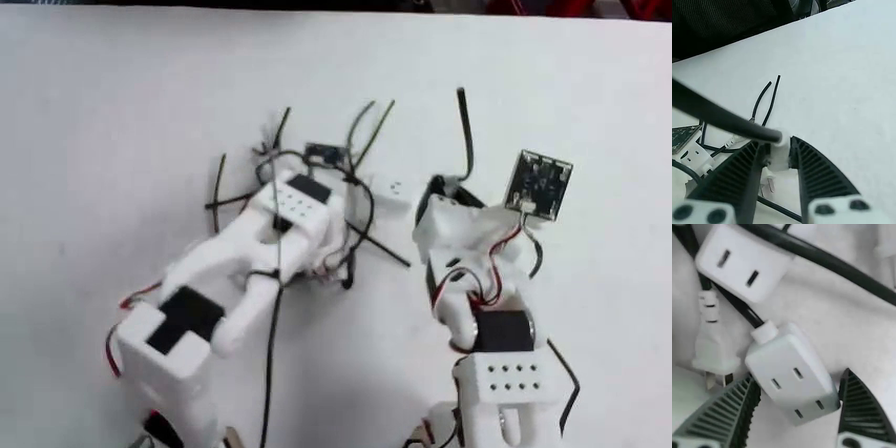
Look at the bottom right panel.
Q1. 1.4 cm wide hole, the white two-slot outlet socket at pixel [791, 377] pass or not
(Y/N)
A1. N.

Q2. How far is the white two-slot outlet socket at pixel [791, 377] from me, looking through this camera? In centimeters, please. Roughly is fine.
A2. 11 cm.

